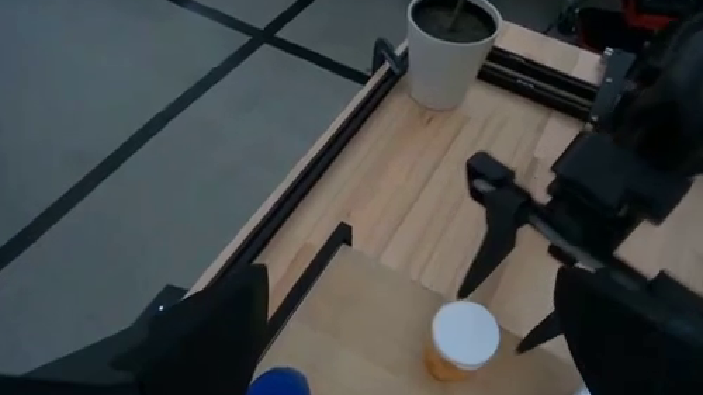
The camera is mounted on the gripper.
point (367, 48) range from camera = 2197mm
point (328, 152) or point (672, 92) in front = Point (672, 92)
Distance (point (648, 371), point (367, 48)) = 2250mm
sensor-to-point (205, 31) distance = 2226mm
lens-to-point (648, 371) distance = 73mm
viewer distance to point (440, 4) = 669mm
